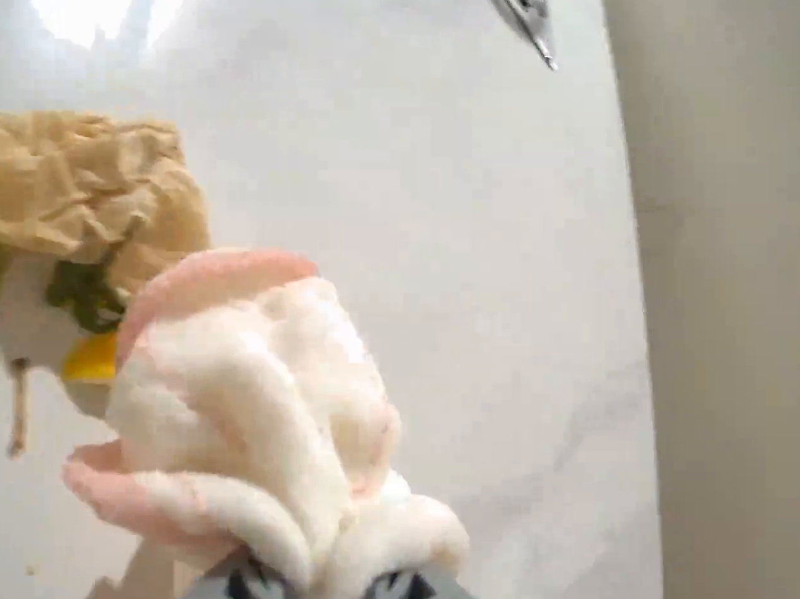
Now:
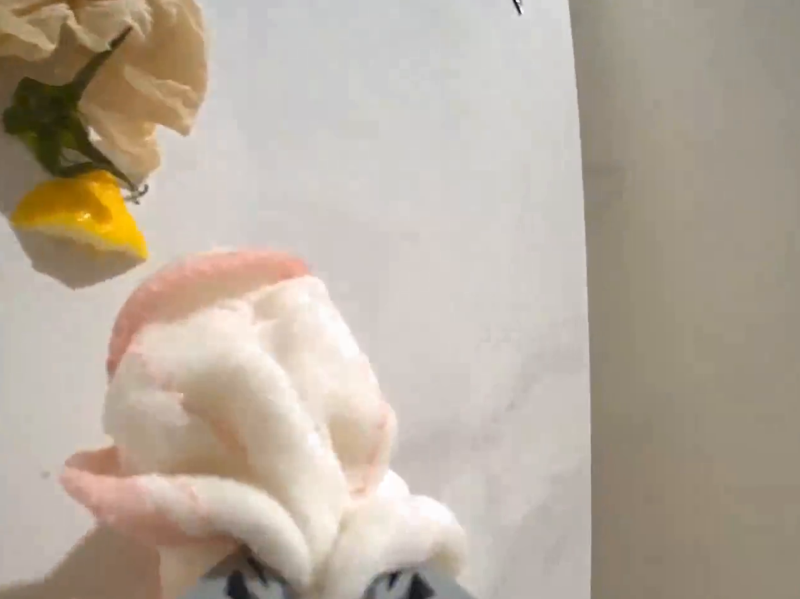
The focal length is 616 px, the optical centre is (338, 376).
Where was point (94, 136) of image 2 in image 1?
[123, 294]
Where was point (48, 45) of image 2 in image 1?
[73, 242]
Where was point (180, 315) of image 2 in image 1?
moved
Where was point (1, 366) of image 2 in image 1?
[56, 497]
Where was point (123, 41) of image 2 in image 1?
[134, 230]
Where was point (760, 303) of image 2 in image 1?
out of view
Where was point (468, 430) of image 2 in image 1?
[509, 495]
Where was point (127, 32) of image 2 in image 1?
[136, 223]
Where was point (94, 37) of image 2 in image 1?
[110, 231]
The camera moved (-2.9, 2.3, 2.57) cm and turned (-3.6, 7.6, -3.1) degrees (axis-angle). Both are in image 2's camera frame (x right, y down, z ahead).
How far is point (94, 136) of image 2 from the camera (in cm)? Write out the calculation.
Match in image 1: (123, 294)
Lens distortion: too large to triangulate
Depth by eye ≈ 16.2 cm
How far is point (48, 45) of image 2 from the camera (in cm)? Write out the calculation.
Match in image 1: (73, 242)
Lens distortion: too large to triangulate
Depth by eye ≈ 13.3 cm
